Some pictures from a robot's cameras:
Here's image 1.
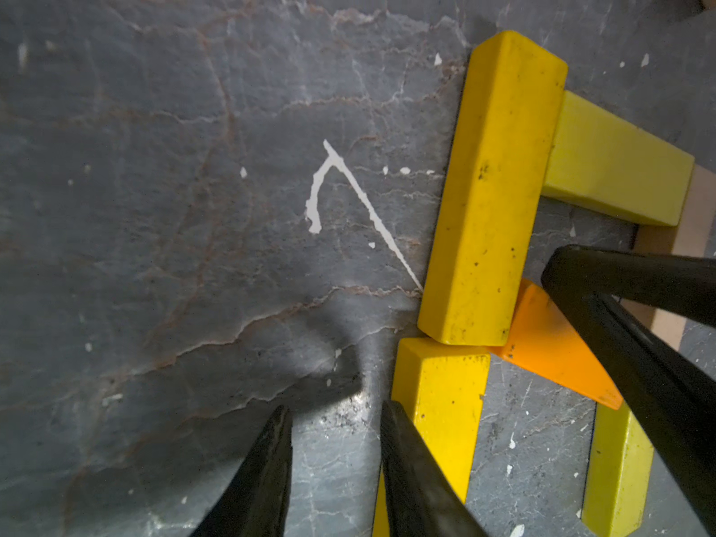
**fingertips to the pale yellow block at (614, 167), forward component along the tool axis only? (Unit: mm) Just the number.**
52

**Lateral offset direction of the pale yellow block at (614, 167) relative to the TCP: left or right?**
right

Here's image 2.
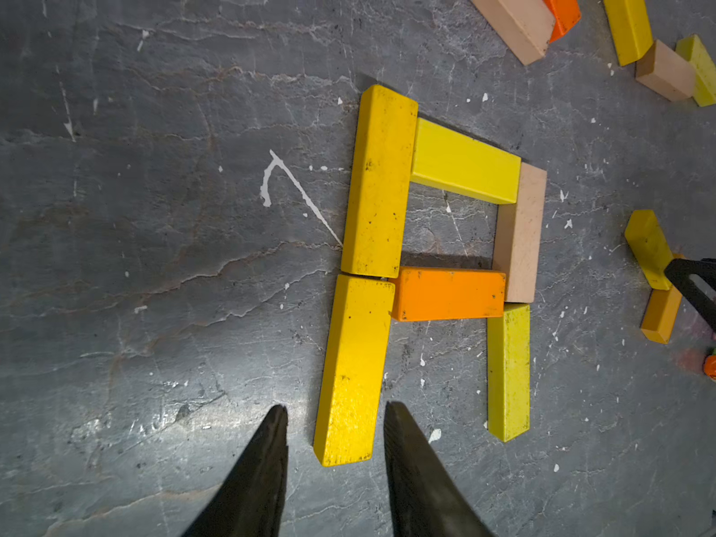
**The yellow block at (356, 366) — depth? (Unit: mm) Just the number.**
154

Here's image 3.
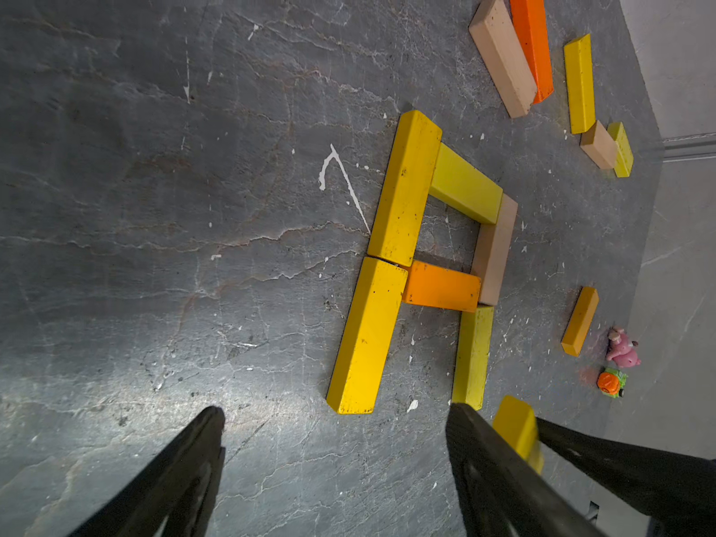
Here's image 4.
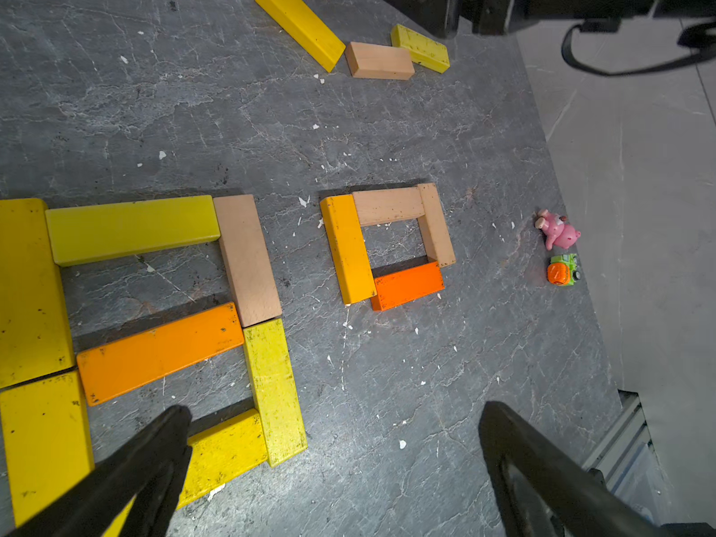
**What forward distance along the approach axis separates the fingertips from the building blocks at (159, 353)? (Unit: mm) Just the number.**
75

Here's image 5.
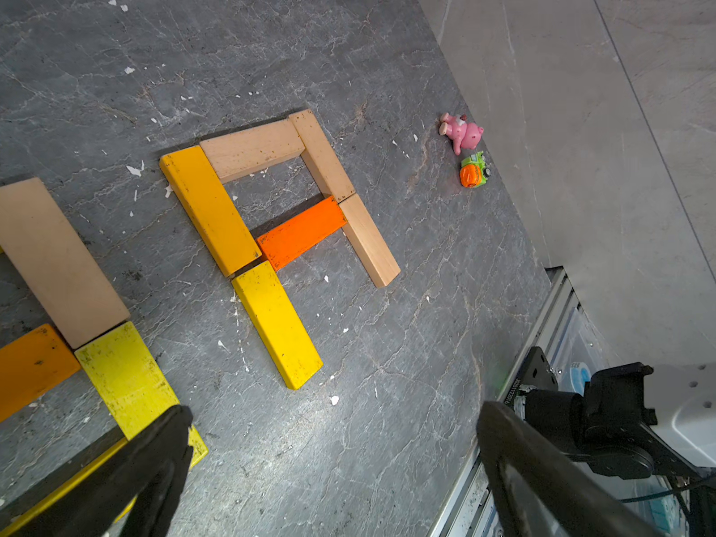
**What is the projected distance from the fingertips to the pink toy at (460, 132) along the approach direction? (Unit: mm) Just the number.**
404

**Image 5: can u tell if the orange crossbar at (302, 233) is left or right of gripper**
left

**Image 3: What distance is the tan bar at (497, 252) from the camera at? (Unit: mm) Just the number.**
257

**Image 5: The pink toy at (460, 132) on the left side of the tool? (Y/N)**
N

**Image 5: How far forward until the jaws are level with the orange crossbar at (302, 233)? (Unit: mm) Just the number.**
177

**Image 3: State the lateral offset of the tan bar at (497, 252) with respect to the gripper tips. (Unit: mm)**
138 to the right

